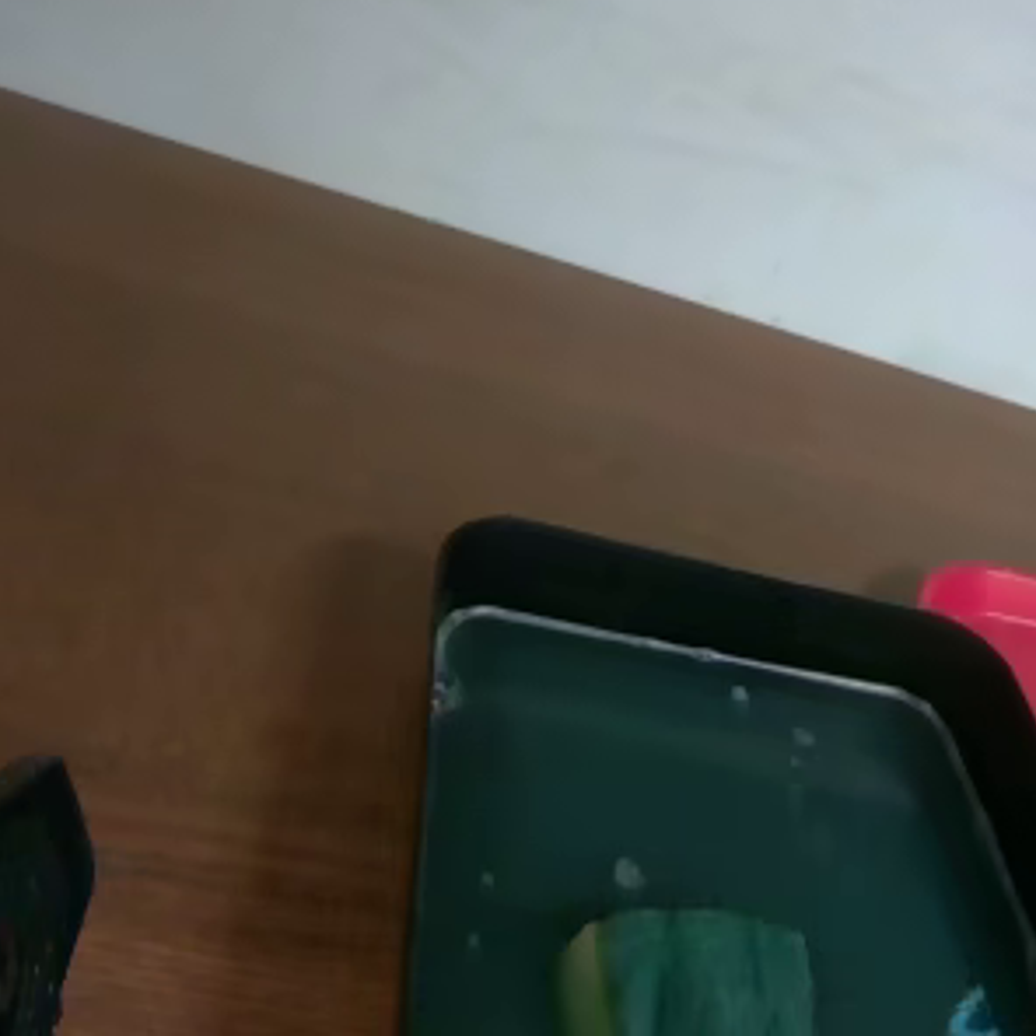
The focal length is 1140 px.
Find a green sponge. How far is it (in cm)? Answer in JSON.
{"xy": [670, 971], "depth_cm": 24.9}
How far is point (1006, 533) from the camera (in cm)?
53.9
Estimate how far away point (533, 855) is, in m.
0.291
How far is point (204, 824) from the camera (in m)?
0.273
